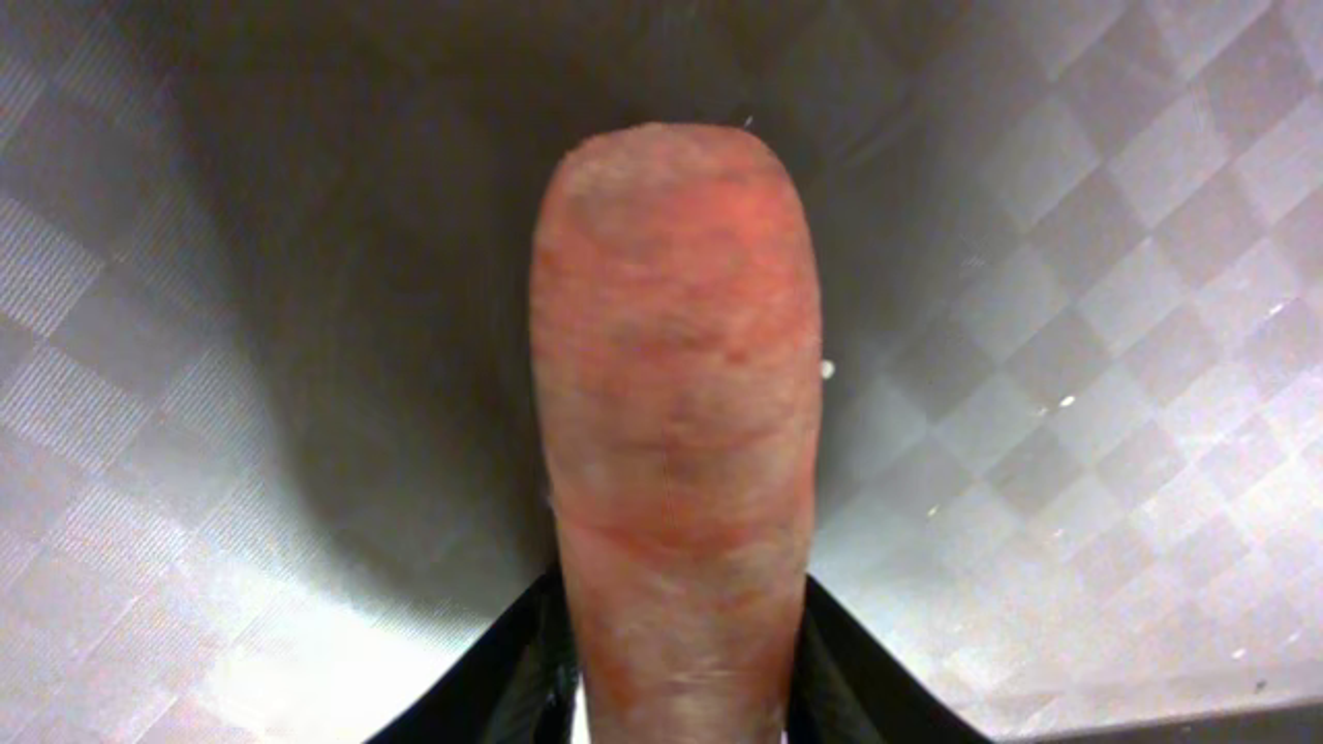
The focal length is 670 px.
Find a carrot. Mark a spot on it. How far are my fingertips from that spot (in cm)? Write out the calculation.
Where the fingertips would meet: at (660, 611), depth ≈ 9.5 cm
Carrot: at (677, 317), depth ≈ 6.3 cm
Forward = object depth − fingertip depth = 6.3 − 9.5 = -3.2 cm
Right of the fingertips ≈ 0.2 cm
Down from the fingertips ≈ -3.9 cm
Straight-line distance = √(forward² + right² + down²) = √((-3.2)² + 0.2² + (-3.9)²) = 5.0 cm
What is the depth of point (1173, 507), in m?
0.105
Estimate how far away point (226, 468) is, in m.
0.082
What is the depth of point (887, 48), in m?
0.074
